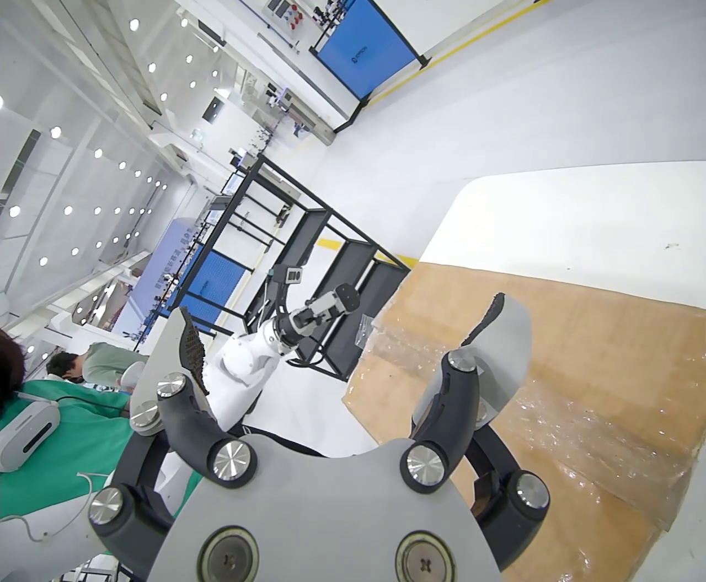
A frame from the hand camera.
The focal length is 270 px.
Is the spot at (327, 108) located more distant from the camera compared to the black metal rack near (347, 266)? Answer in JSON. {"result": true}
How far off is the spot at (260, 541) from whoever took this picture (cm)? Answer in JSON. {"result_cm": 4.6}
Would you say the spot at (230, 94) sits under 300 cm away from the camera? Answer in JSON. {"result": false}
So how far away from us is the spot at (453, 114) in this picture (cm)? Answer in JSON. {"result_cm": 208.1}
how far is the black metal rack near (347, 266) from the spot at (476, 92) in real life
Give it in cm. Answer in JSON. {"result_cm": 175.6}
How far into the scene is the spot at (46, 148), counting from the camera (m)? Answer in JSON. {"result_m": 3.071}
